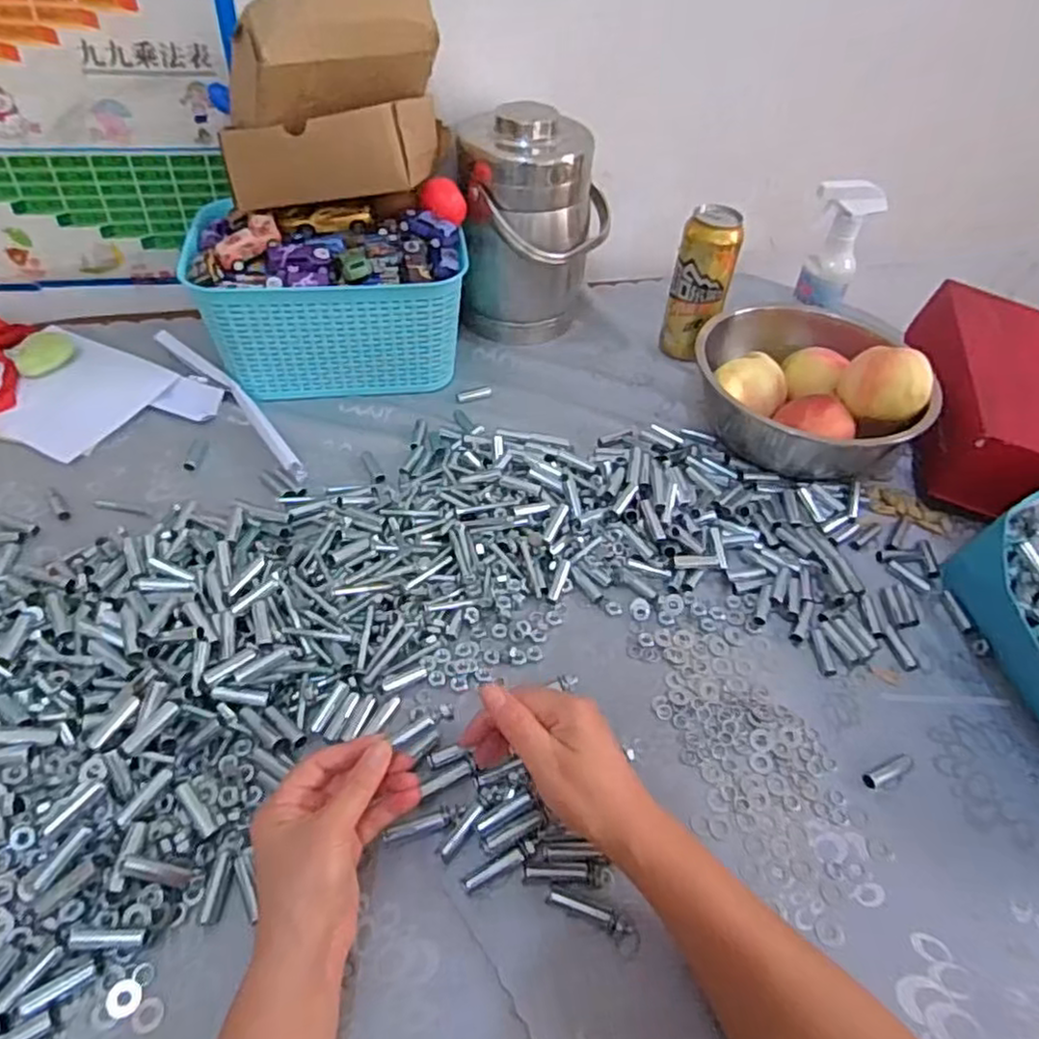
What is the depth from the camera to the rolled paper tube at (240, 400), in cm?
73.3
